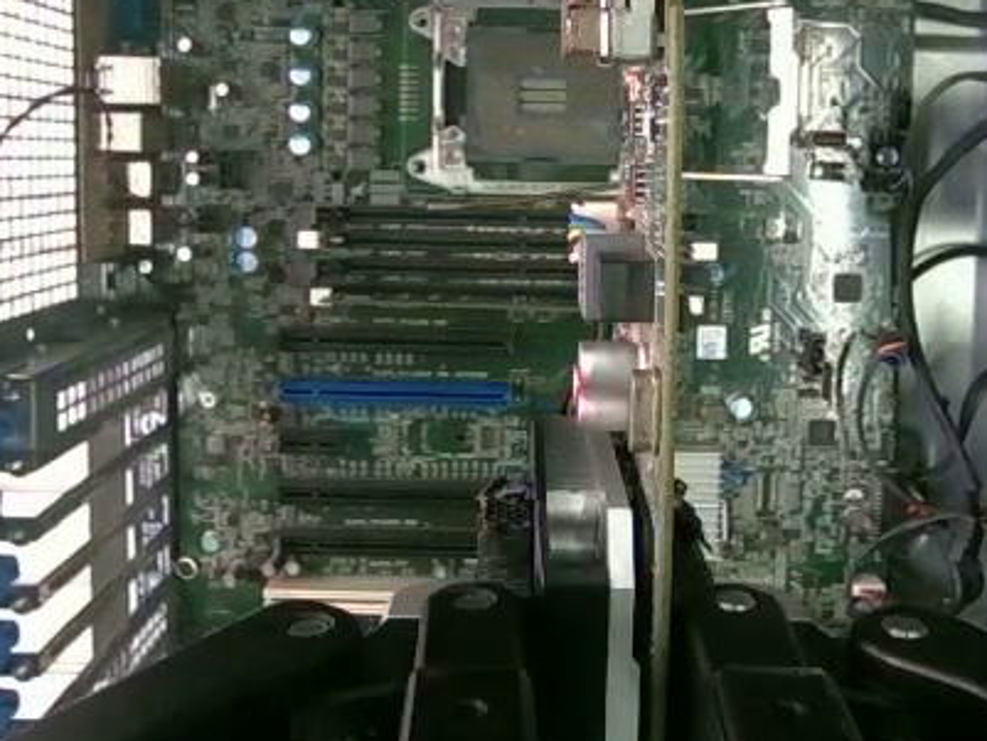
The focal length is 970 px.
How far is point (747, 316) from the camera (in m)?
0.378
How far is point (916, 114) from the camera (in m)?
0.376
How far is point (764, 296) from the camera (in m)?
0.377
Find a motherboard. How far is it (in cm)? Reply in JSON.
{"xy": [385, 148], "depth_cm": 37.3}
